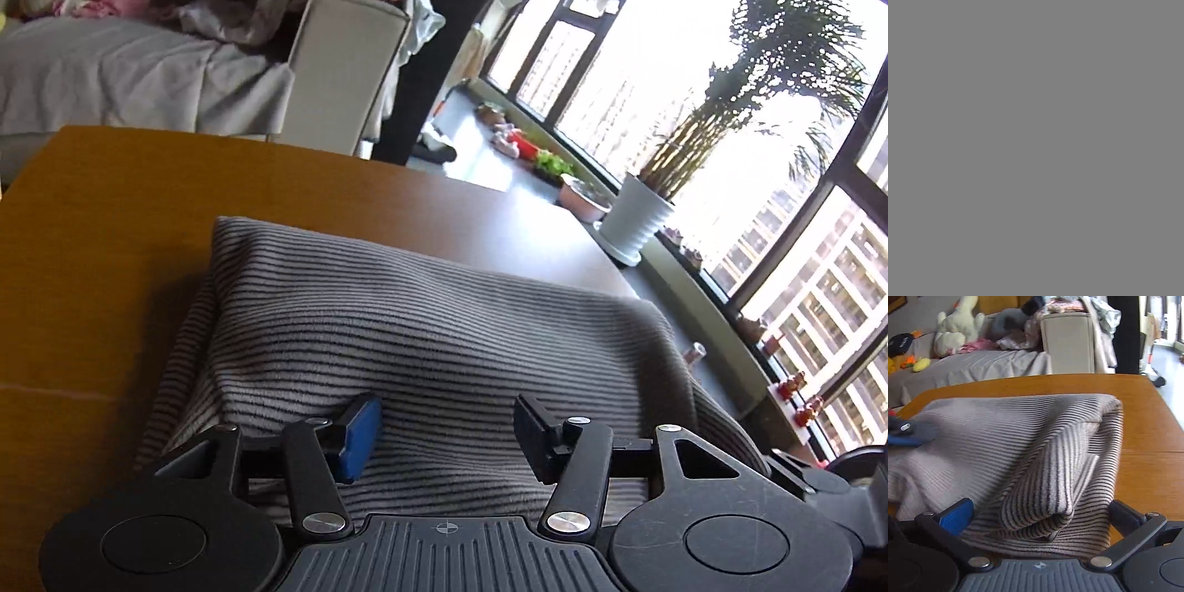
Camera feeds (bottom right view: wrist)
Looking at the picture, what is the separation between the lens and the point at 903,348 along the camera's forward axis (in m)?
1.662

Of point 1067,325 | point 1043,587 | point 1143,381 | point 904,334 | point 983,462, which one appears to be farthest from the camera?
point 904,334

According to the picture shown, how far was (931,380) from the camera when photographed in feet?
4.015

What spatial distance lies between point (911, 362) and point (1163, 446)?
2.195 m

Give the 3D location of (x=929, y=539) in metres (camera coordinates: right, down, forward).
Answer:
(-0.043, 0.037, 0.068)

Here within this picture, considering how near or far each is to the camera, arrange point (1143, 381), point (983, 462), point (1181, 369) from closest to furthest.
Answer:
1. point (983, 462)
2. point (1143, 381)
3. point (1181, 369)

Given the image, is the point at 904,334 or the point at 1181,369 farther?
the point at 1181,369

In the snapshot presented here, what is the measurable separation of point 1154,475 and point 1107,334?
4.017 feet

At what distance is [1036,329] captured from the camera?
3.237 ft

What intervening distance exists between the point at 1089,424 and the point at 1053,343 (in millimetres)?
914

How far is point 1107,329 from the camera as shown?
108.3 cm

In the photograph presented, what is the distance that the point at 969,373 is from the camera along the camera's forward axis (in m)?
1.132

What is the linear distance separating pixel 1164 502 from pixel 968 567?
166 mm

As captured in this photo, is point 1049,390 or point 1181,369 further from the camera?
point 1181,369

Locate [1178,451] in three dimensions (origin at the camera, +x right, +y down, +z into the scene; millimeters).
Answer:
(164, 7, 198)

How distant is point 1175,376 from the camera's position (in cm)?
181.6

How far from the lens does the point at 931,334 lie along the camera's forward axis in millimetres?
1667

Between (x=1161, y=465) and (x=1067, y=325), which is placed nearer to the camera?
(x=1161, y=465)

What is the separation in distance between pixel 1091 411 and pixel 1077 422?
27 mm

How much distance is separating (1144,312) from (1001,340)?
129.1 centimetres

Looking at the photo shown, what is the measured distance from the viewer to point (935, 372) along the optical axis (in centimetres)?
122.5

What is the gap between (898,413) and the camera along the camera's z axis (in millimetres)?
439

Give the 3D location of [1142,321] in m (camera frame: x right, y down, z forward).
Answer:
(0.872, -1.027, 1.332)
